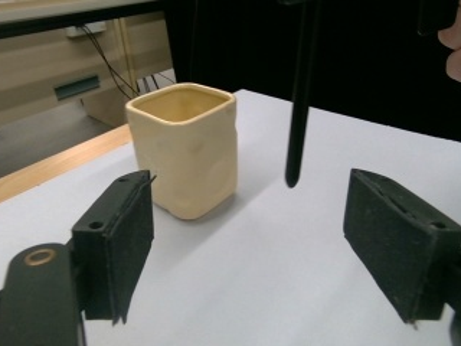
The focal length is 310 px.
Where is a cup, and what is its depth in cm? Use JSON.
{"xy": [185, 147], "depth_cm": 25.7}
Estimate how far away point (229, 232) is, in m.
0.296
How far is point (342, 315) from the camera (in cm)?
22.3
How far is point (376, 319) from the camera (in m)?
0.219
